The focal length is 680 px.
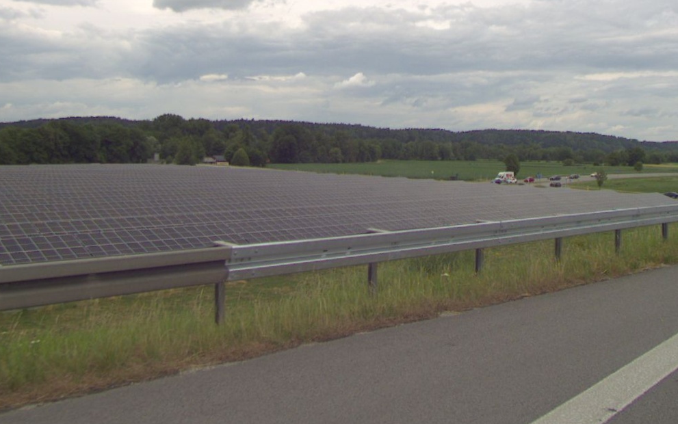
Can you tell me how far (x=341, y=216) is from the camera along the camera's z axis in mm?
76436

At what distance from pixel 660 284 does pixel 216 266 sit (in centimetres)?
5396

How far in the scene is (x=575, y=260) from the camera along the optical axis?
988 centimetres

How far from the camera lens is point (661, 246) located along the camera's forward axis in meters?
12.1

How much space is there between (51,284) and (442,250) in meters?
48.9

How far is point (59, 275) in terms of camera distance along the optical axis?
44.4 metres

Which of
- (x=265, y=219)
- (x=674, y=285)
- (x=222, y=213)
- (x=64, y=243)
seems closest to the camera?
(x=674, y=285)

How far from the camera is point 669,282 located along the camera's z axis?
28.3 feet

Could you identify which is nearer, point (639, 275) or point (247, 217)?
point (639, 275)

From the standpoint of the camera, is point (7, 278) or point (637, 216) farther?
point (7, 278)

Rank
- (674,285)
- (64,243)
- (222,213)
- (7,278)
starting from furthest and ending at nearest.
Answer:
(222,213)
(64,243)
(7,278)
(674,285)

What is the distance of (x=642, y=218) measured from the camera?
37.1 ft

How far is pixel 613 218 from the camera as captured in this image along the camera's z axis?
10728mm

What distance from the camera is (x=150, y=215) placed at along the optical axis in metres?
70.7

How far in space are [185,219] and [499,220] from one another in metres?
66.6

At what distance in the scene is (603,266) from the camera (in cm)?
929

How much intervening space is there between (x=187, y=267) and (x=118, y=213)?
20.9 meters

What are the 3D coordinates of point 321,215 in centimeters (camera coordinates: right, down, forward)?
(-199, 34, 7452)

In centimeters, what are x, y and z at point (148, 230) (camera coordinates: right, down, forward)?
(-1707, 155, 6020)

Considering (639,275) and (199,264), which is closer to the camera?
(639,275)

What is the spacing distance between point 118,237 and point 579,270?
5280 cm

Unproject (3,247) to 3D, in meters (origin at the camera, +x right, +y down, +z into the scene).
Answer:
(-25.41, 2.57, 50.57)

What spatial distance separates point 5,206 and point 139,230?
28.8m
